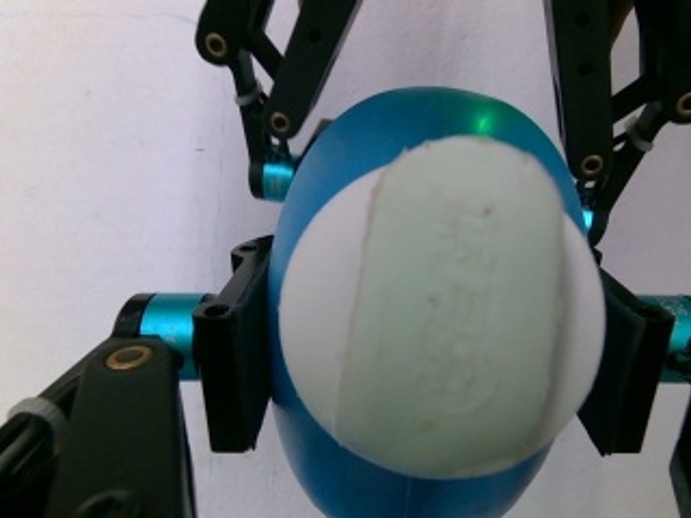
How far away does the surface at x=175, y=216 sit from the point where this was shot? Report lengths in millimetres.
271 millimetres from the camera.
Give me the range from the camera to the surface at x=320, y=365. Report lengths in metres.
About 0.065 metres from the camera.
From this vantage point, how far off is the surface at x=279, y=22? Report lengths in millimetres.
Its depth is about 264 millimetres.
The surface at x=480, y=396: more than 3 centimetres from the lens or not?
yes
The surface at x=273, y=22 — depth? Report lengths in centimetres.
26.4 centimetres from the camera.
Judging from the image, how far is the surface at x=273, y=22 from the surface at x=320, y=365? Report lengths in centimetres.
approx 25.1 centimetres
